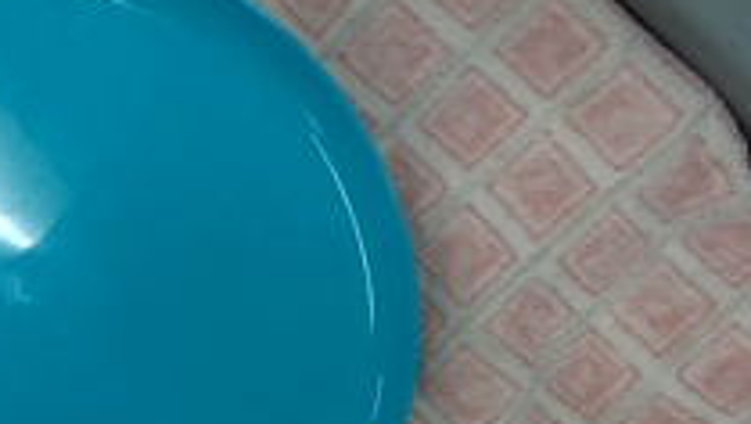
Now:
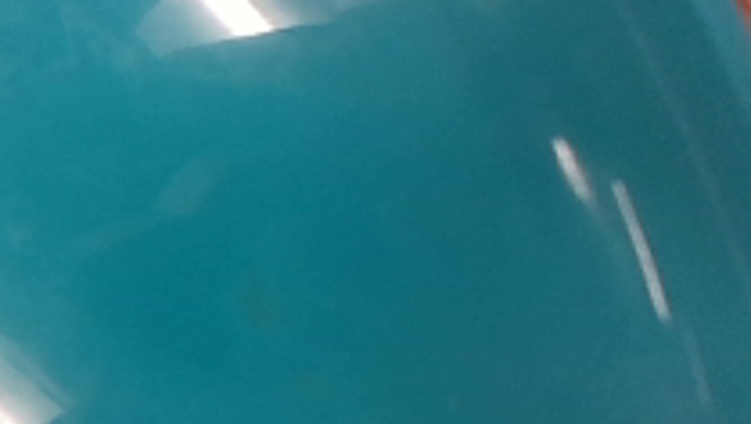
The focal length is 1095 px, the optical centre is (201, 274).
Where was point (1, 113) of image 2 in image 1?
[129, 157]
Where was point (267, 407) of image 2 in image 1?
[233, 242]
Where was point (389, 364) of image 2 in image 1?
[272, 218]
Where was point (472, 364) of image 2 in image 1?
[297, 213]
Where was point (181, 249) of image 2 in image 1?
[199, 193]
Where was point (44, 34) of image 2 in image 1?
[146, 128]
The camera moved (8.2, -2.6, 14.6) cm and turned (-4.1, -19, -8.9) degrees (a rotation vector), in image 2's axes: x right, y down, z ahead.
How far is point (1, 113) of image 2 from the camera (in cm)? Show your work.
Match in image 1: (129, 157)
Lens distortion: small
With the camera's turn undone = (129, 157) rotated by (4.1, 19, 8.9) degrees = (526, 90)
Disparity in x = 526 - 1 = 525 px
Pixels from centre = 526 - 201 = 325 px
Depth = (focal length * move right - pixels from centre * move ahead) / disparity = (1095 * 8.2 - 325 * 14.6) / 525 = (8979 - 4745) / 525 = 4234 / 525 = 8.1 cm
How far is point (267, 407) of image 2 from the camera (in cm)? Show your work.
Match in image 1: (233, 242)
Lens distortion: small
With the camera's turn undone = (233, 242) rotated by (4.1, 19, 8.9) degrees = (625, 193)
Disparity in x = 625 - 267 = 358 px
Pixels from centre = 625 - 201 = 424 px
Depth = (focal length * move right - pixels from centre * move ahead) / disparity = (1095 * 8.2 - 424 * 14.6) / 358 = (8979 - 6190.4) / 358 = 2788.6 / 358 = 7.8 cm
